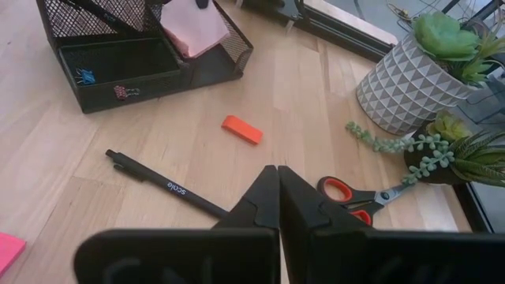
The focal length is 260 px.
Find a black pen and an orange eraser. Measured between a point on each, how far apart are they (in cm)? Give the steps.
Black pen: pixel (127, 165), depth: about 23.4 cm
Orange eraser: pixel (233, 125), depth: about 31.1 cm
Gap in the image plane: about 10.2 cm
Depth gap = 31.1 - 23.4 = 7.7 cm
Total distance = sqrt(gap in the image plane^2 + depth gap^2) = sqrt(10.2^2 + 7.7^2) = 12.8 cm
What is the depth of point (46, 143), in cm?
22.5
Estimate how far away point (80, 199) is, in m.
0.211
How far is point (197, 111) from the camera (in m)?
0.310
